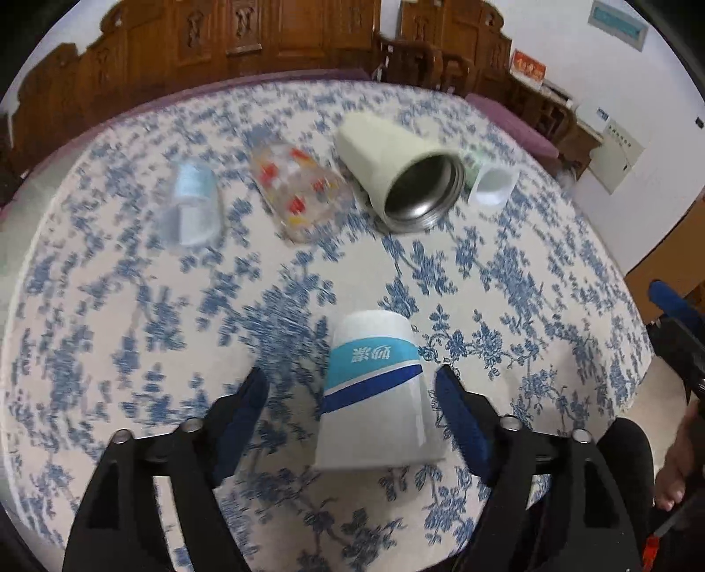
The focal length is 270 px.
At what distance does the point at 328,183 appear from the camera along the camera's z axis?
201 mm

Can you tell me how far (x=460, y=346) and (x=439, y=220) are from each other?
133mm

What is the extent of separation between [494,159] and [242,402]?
51.1 cm

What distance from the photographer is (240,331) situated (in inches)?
7.38

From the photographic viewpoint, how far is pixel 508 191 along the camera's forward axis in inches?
11.31

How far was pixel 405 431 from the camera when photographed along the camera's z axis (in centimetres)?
11.1

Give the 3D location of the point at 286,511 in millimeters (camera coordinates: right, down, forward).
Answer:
(-42, 137, 131)

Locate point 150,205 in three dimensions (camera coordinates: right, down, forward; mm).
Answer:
(-236, -110, 240)

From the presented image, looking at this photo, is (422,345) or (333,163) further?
(333,163)

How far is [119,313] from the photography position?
176 millimetres

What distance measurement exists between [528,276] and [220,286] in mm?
310

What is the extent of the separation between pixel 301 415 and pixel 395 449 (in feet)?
0.266

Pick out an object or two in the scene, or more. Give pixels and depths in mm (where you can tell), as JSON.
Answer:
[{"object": "white paper cup", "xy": [375, 392], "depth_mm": 124}, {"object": "white square cup", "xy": [491, 183], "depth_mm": 280}, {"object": "clear plastic cup", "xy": [192, 205]}, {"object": "cream steel-lined tumbler", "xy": [397, 172], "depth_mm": 187}]

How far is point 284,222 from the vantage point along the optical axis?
0.240 meters

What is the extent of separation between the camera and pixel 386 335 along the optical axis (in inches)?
5.70

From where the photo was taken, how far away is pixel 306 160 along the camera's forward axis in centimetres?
20.5

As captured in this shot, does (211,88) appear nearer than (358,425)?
No

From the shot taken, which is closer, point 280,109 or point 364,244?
point 364,244
